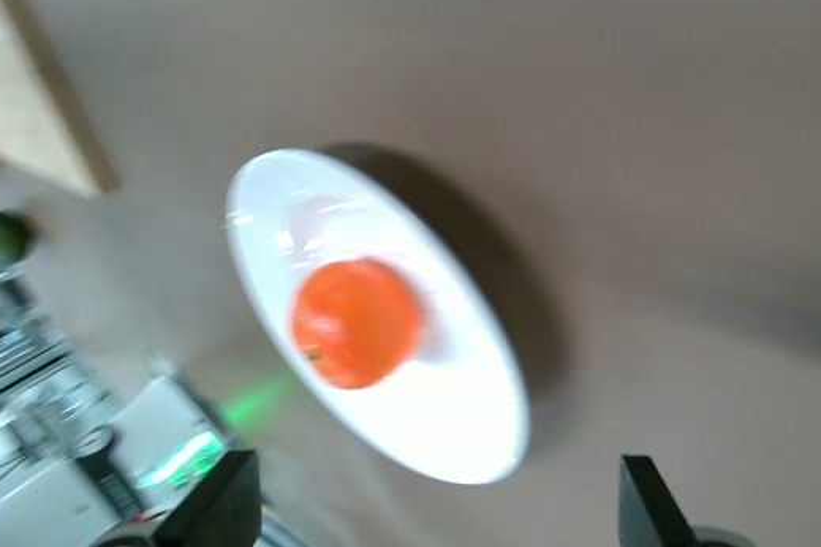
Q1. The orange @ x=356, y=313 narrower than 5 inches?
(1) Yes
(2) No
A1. 1

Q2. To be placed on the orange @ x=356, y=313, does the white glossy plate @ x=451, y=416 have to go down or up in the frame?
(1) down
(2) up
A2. 2

